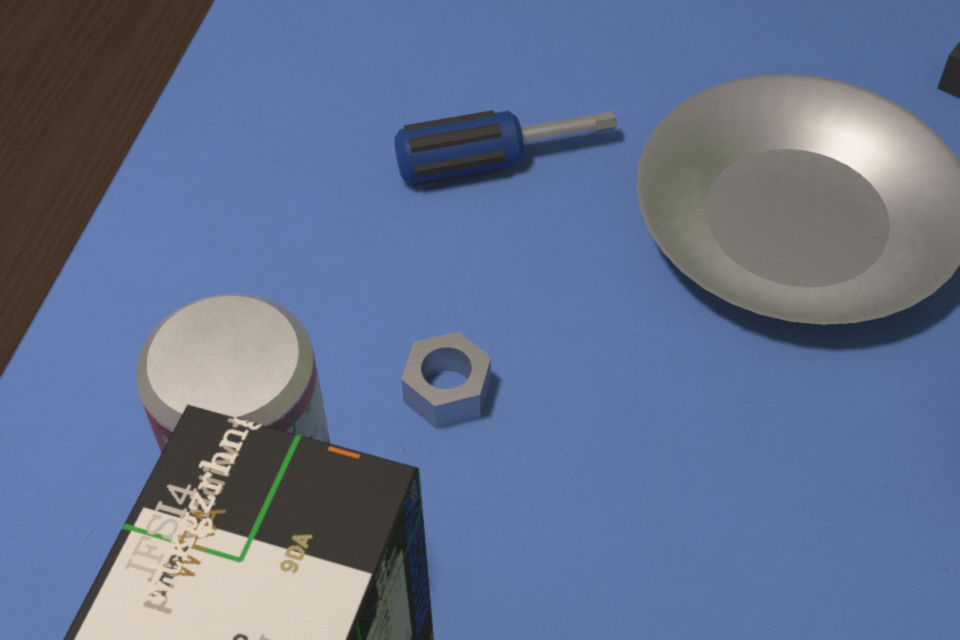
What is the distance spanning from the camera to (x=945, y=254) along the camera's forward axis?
0.581m

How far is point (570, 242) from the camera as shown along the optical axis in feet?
2.003

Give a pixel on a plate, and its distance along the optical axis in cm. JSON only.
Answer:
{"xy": [803, 198], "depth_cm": 61.9}

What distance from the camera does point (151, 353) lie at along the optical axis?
41.2cm

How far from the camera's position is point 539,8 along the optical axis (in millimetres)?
703

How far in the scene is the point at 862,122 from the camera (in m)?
0.633

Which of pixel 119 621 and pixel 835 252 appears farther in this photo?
pixel 835 252

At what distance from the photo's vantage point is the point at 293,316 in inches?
16.69

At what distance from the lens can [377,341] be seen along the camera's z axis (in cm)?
57.9

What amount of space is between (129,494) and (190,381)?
0.488 ft

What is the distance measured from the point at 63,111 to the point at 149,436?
1.128 meters

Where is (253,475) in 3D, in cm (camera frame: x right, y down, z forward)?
(-5.7, 3.9, 34.8)

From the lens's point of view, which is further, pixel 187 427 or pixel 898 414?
pixel 898 414

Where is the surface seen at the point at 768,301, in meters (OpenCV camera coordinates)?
(0.119, -0.008, 0.570)

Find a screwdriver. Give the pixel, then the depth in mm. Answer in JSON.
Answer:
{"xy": [479, 143], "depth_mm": 616}

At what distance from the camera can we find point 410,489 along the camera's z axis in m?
0.347

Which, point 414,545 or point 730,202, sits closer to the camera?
point 414,545

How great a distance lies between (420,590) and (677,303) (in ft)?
0.777

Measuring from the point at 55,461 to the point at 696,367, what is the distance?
10.25 inches
